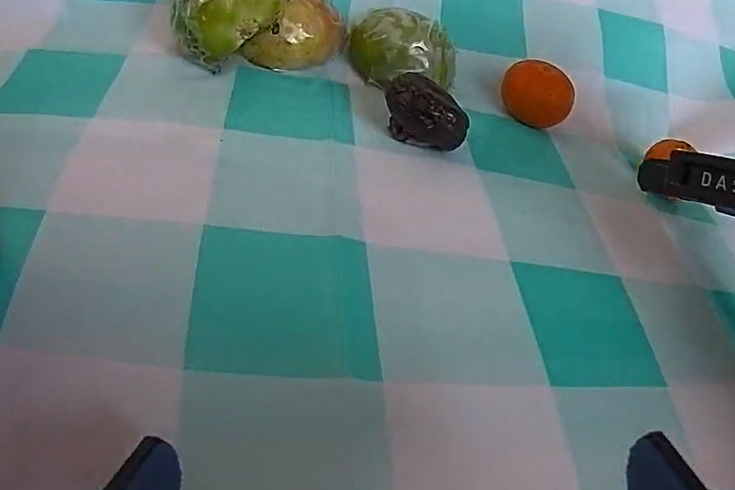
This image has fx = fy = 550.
Question: If you use the dark brown wrinkled fruit at [424, 115] as a reference, is the small orange at [537, 91] on the left or the right in the photo?
Answer: right

Question: Is the 0.025 meters opening of the gripper wide enough for the dark brown wrinkled fruit at [424, 115]?
Answer: no

